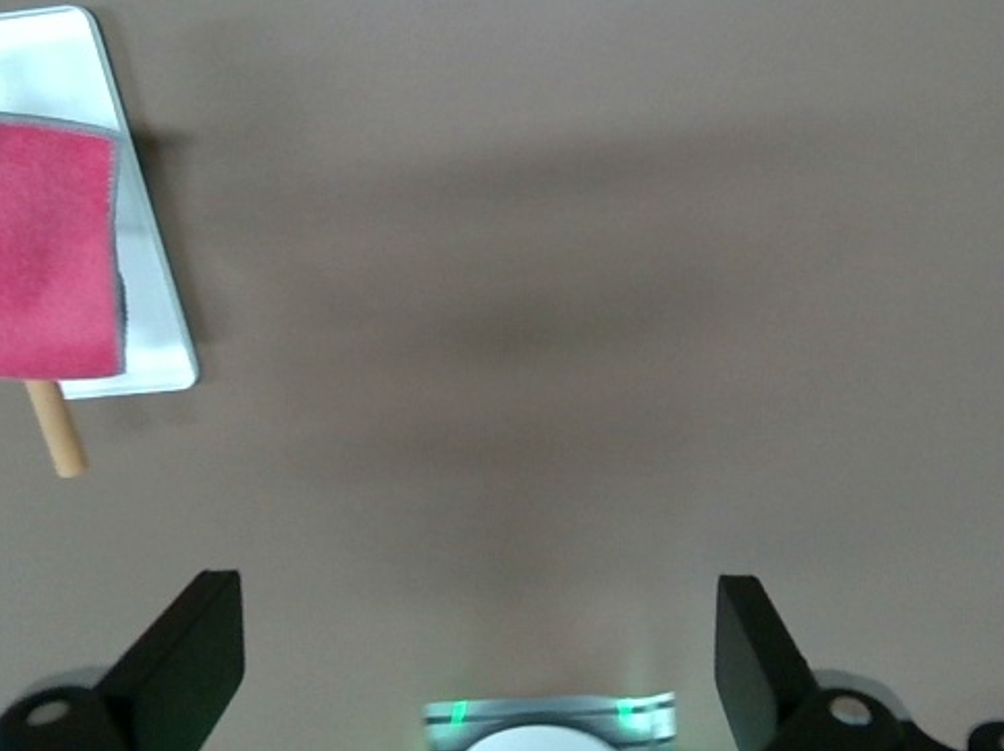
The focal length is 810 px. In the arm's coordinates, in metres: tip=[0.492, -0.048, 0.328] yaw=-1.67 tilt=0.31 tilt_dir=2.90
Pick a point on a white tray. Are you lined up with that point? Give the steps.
White tray: at (38, 61)
Where the gripper would land: (541, 171)
Error right in the image ≈ -0.287 m
Error up in the image ≈ 0.068 m
Image right, in the arm's axes = (cos(yaw), sin(yaw)) = (cos(-1.67), sin(-1.67)) = (-0.099, -0.995)
Image up, in the arm's axes = (-sin(yaw), cos(yaw)) = (0.995, -0.099)
Move = error right × image right + error up × image up = -0.287 × (-0.099, -0.995) + 0.068 × (0.995, -0.099) = (0.096, 0.279) m
New position = tip + move = (0.492, -0.048) + (0.096, 0.279) = (0.588, 0.231) m
Distance to move = √(0.096² + 0.279²) = 0.295 m
Lined up (within 0.02 m)? 0.295 ≥ 0.02, so no
